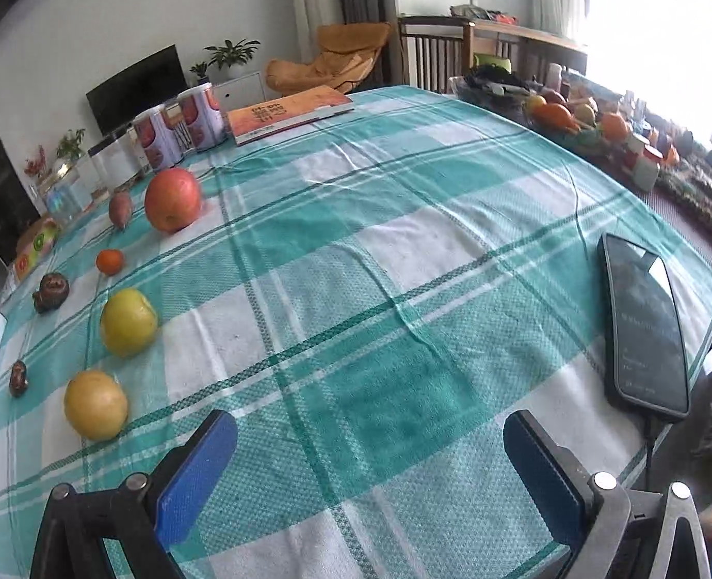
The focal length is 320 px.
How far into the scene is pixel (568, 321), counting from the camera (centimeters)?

17.5 cm, roughly.

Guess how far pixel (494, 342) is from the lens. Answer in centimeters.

Approximately 17.4 cm.

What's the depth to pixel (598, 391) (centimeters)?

14.0 cm from the camera.

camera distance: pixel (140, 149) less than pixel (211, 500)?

No.

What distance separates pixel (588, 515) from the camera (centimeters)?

Pixel (588, 515) sits about 4.5 cm away.

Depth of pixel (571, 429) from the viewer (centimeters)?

Estimated at 13.0 cm.

